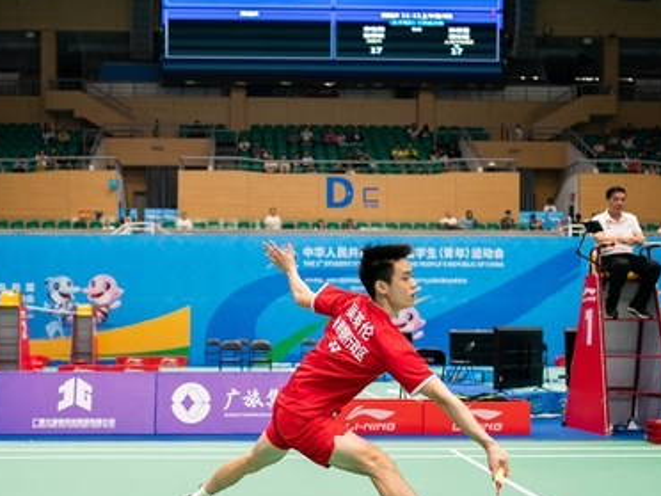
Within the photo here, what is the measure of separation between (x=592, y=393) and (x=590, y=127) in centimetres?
2980

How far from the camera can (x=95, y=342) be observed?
26.5m

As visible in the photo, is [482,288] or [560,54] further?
[560,54]

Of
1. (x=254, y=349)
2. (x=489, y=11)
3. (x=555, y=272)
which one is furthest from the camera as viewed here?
(x=489, y=11)

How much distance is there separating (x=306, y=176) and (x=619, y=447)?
75.0 ft

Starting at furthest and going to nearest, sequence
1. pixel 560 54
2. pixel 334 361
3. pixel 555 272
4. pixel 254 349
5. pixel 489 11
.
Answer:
pixel 560 54, pixel 489 11, pixel 555 272, pixel 254 349, pixel 334 361

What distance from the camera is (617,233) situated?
1255 centimetres

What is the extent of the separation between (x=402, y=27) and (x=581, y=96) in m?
9.18

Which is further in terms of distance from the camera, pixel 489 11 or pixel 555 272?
pixel 489 11

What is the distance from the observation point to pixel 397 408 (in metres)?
13.3

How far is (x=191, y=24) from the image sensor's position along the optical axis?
36.4 metres

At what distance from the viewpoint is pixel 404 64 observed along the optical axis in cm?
3651

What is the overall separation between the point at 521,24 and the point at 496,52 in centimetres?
345

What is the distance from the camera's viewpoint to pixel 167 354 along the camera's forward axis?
2898 centimetres

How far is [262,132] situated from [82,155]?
23.6ft

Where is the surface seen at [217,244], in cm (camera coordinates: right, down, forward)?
(-349, -10, 2937)

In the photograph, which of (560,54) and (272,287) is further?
(560,54)

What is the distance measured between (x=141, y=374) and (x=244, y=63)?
24.7 m

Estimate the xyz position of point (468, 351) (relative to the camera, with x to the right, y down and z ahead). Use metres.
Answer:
(3.07, 2.30, 20.58)

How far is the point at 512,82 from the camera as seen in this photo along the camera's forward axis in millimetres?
41766

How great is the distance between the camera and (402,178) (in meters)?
33.5

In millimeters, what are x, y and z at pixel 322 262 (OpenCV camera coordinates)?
(-236, 445, 29113)

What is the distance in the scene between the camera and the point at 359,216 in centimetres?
3328
